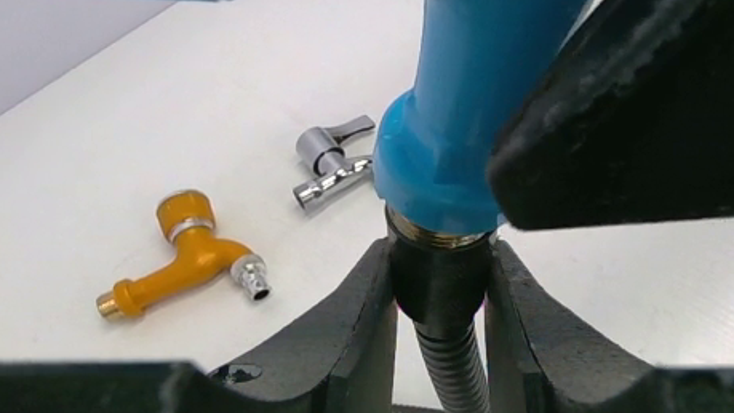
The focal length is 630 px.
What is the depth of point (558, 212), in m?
0.07
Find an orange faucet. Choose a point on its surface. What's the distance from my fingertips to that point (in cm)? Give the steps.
Where the fingertips would meet: pixel (442, 253), depth ≈ 14.9 cm
Orange faucet: pixel (184, 212), depth ≈ 45.3 cm
Forward = object depth - fingertip depth = 45.3 - 14.9 = 30.4 cm
Right of the fingertips ≈ -19.0 cm
Down from the fingertips ≈ 0.5 cm
Total distance = √(forward² + right² + down²) = √(30.4² + (-19.0)² + 0.5²) = 35.9 cm
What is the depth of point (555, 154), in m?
0.07
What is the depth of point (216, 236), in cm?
47.7
